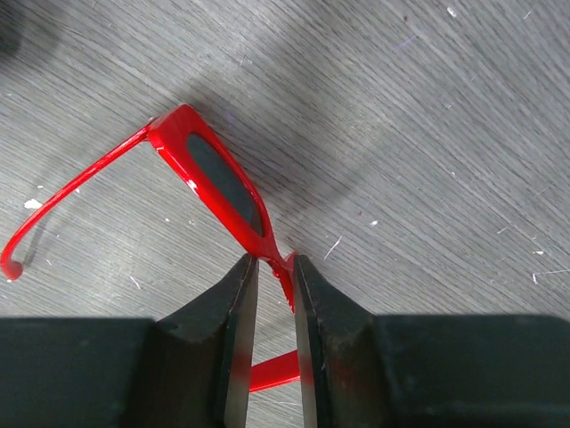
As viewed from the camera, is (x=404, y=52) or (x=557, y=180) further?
(x=557, y=180)

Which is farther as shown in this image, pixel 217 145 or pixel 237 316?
pixel 217 145

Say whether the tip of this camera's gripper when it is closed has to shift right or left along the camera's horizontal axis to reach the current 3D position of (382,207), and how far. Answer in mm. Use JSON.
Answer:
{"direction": "right", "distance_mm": 51}

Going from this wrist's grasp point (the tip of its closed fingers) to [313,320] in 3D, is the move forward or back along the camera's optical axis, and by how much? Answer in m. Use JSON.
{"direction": "back", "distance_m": 0.072}

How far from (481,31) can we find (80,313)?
0.828 ft

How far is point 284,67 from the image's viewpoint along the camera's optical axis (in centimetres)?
13.5

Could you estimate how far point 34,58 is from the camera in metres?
0.138

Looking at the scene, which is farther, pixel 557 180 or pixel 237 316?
pixel 557 180

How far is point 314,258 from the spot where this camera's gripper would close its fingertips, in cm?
4.1

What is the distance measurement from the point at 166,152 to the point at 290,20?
6.7cm

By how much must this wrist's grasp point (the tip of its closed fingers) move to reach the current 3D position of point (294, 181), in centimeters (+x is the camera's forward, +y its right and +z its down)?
(1.2, 0.9, -3.5)

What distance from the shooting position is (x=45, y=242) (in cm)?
18.8

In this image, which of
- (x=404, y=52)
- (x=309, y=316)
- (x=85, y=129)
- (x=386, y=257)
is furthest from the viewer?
(x=386, y=257)

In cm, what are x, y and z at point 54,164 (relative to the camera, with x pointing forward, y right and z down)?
(16.3, -10.6, -2.5)

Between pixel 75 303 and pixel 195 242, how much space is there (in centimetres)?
9.6

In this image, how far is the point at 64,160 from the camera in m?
0.161

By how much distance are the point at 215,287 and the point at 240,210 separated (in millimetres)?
36

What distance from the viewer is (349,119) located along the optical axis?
0.476 ft

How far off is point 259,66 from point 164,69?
1.50 inches

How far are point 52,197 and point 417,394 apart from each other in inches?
7.49

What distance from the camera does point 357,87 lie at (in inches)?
5.44

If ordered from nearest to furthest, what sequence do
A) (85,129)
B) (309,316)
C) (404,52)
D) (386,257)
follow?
(309,316) → (404,52) → (85,129) → (386,257)

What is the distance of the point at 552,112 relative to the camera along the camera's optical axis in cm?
13.9

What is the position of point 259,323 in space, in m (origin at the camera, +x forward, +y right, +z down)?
(0.214, -0.013, 0.064)

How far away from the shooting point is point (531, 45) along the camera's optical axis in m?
0.127

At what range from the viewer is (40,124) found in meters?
0.152

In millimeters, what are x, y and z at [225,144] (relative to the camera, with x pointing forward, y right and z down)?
(153, -24, -32)
